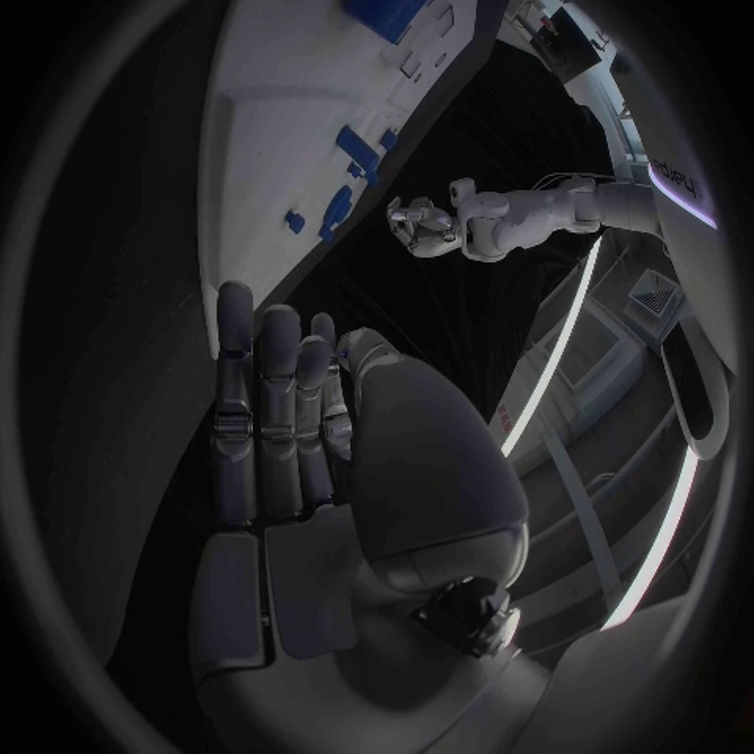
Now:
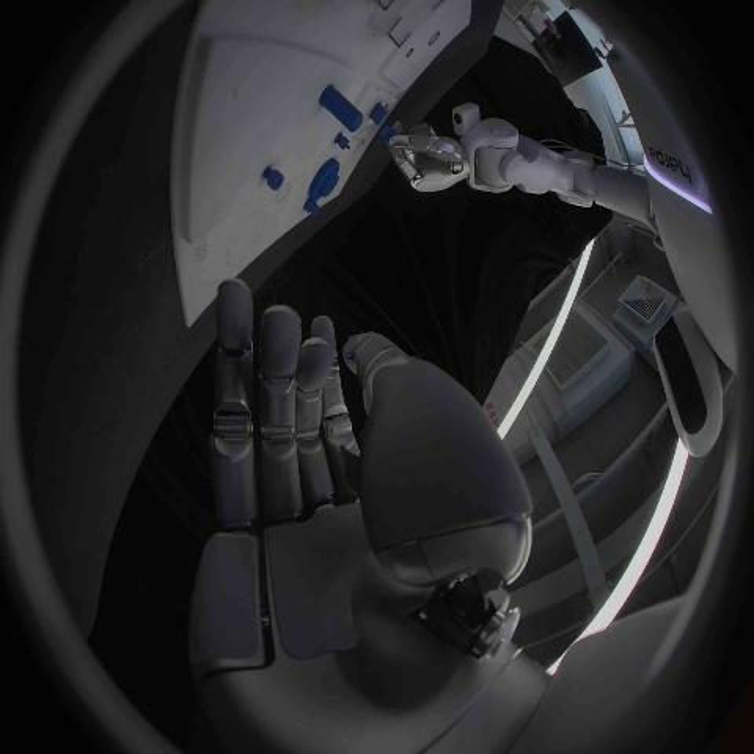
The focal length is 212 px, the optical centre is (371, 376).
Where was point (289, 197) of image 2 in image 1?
[306, 228]
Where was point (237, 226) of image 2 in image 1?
[260, 265]
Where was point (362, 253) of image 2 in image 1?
[373, 268]
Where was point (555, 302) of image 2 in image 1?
[565, 301]
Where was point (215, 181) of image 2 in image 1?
[243, 234]
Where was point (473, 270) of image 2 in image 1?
[482, 277]
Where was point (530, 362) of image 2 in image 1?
[541, 363]
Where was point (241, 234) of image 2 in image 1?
[263, 271]
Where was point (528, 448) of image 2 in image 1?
[543, 450]
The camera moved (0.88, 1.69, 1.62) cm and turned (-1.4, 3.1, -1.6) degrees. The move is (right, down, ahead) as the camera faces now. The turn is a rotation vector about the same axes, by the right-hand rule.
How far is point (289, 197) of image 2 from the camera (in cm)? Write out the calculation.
In image 1: (306, 228)
Lens distortion: too large to triangulate
Estimated depth ≈ 21.0 cm
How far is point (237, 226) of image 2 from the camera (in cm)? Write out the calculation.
In image 1: (260, 265)
Lens distortion: too large to triangulate
Estimated depth ≈ 15.3 cm
